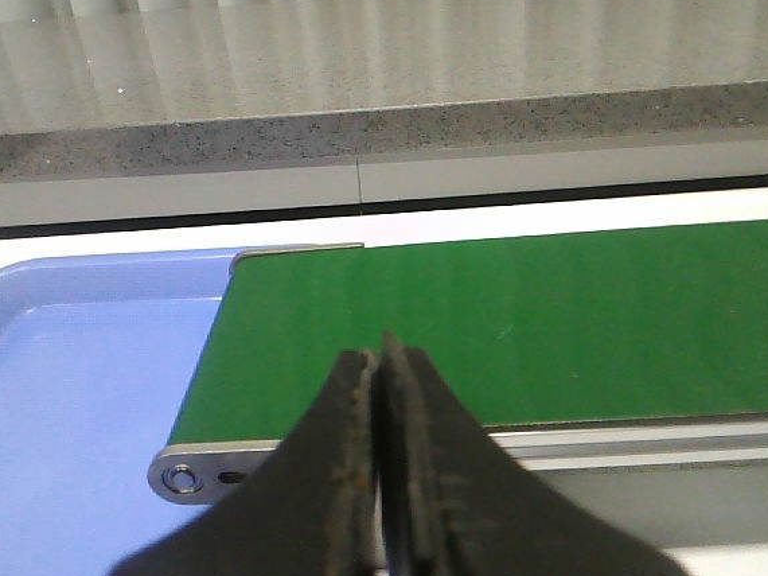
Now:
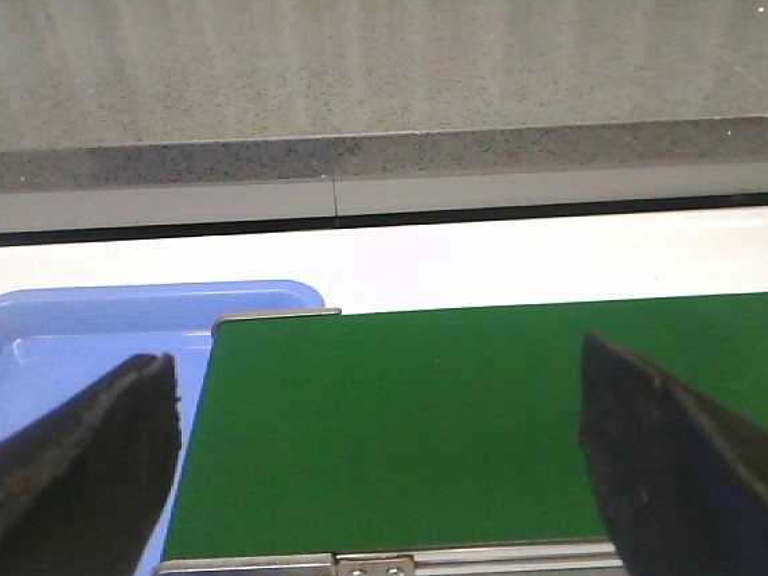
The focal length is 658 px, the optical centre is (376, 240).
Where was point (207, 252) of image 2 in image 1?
[228, 235]
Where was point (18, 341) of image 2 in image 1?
[30, 310]
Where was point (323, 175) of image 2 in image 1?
[347, 154]
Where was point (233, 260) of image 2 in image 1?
[254, 241]
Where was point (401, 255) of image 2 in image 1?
[427, 231]
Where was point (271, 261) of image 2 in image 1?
[293, 241]
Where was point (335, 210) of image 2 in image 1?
[359, 196]
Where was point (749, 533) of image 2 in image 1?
on the gripper
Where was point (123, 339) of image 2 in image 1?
[132, 306]
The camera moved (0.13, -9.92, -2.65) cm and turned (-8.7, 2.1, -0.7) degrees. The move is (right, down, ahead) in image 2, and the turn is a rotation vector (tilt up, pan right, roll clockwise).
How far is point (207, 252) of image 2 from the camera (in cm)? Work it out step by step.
Same point in image 1: (228, 235)
Lens distortion: small
With the camera's turn undone = (228, 235) rotated by (8.7, -2.1, 0.7) degrees = (201, 132)
Parallax in y = 132 − 252 = -120 px
Pixels from centre = 132 − 240 = -108 px
Depth = (focal length × move down − pixels from centre × move ahead) ÷ parallax = (658 × (-9.92) − (-108) × (-2.65)) ÷ (-120) = (-6527.36 − 286.2) ÷ (-120) = -6813.56 ÷ (-120) = 56.8 cm
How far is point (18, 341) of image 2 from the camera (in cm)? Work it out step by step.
Same point in image 1: (30, 310)
Lens distortion: small
With the camera's turn undone = (30, 310) rotated by (8.7, -2.1, 0.7) degrees = (0, 206)
Parallax in y = 206 − 341 = -135 px
Pixels from centre = 206 − 240 = -34 px
Depth = (focal length × move down − pixels from centre × move ahead) ÷ parallax = (658 × (-9.92) − (-34) × (-2.65)) ÷ (-135) = (-6527.36 − 90.1) ÷ (-135) = -6617.46 ÷ (-135) = 49.0 cm
